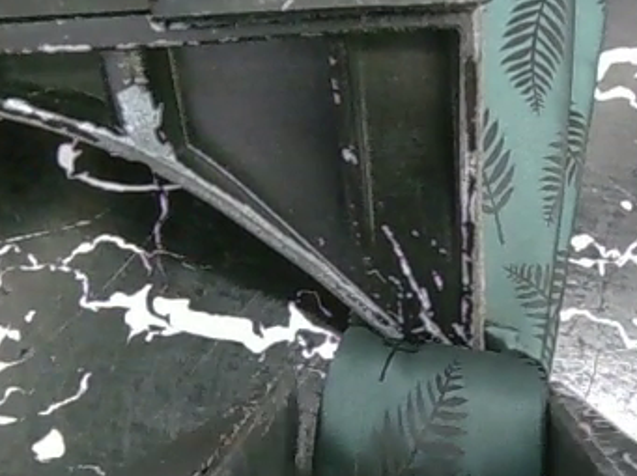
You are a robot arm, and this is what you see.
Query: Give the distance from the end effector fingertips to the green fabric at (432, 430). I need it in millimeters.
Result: Looks like 15 millimeters.
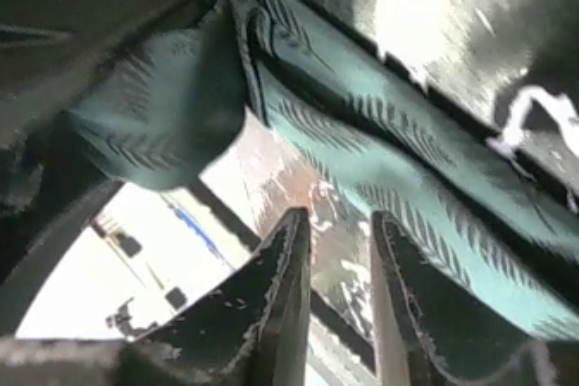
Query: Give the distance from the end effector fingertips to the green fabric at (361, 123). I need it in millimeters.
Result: Looks like 28 millimeters.
